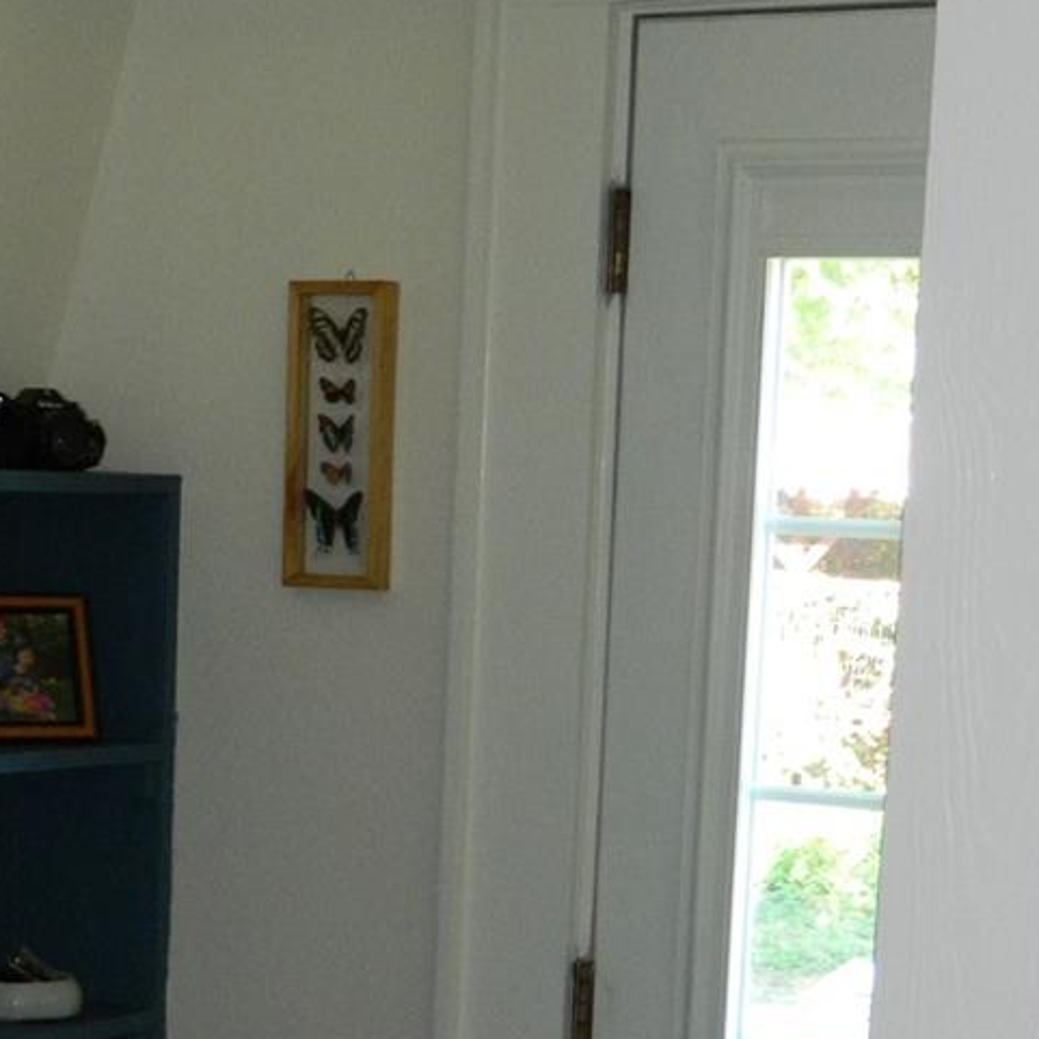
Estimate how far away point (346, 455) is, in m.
3.585
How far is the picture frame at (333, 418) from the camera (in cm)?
360.0
